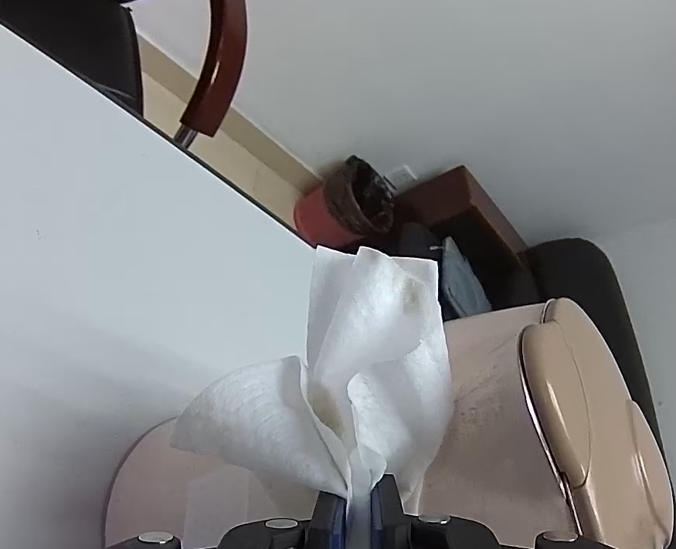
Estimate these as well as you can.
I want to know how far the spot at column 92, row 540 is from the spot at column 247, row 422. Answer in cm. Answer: 15.7 centimetres
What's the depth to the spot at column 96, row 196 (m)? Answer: 0.333 metres
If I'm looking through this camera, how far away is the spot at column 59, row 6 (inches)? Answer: 29.9 inches
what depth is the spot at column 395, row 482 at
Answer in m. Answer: 0.140 metres
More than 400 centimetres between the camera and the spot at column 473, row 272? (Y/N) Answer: N
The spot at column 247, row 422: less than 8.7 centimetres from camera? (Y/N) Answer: N
